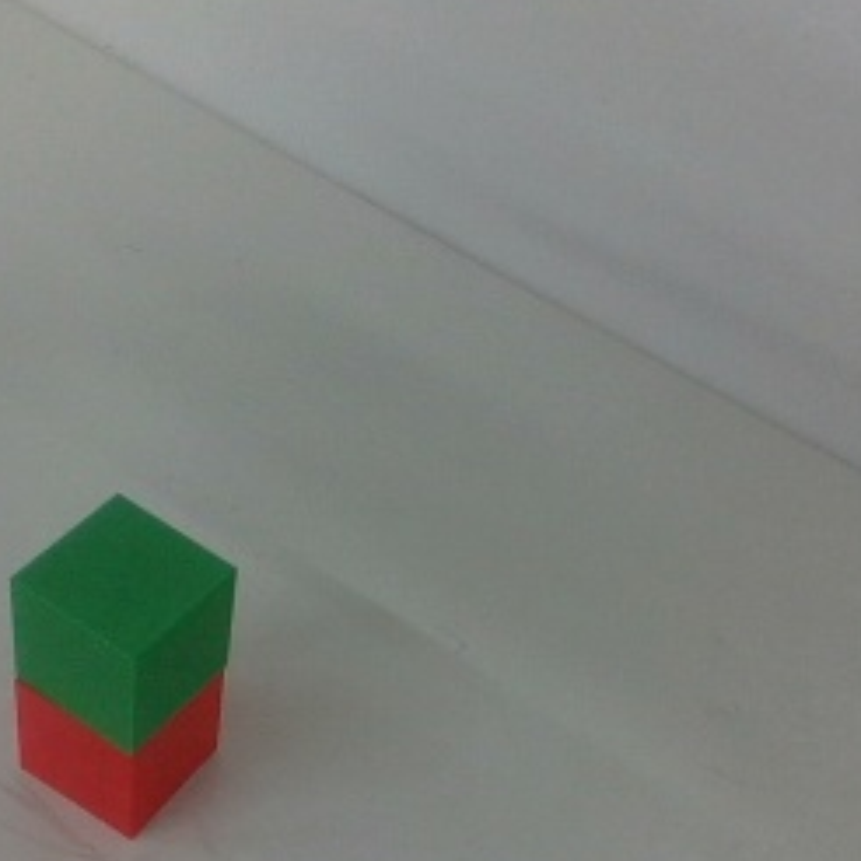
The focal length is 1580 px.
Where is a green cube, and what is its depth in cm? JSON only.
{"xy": [120, 600], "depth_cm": 47.5}
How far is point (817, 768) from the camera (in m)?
0.605
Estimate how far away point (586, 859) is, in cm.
56.3
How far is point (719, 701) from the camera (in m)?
0.617
